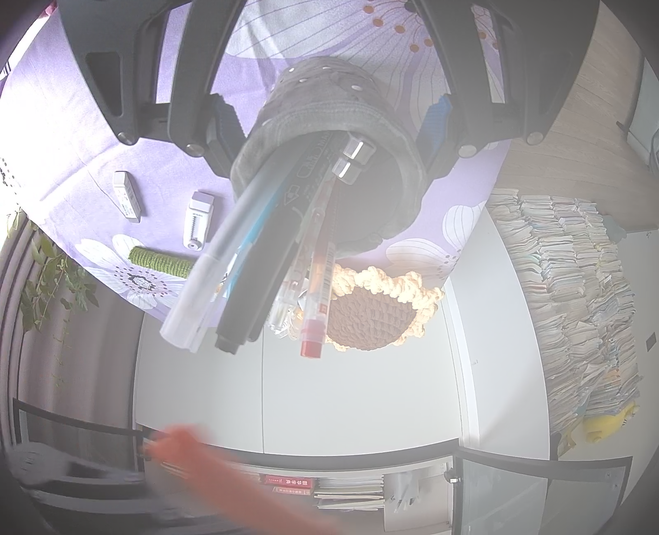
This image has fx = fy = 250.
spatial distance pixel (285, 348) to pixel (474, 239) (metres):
0.640
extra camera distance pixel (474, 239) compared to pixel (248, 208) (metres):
0.602
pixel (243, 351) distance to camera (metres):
0.669
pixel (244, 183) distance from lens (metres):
0.082
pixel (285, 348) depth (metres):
0.659
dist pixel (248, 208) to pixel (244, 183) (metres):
0.017
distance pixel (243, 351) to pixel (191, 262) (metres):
0.476
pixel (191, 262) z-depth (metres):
0.272
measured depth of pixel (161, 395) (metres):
0.613
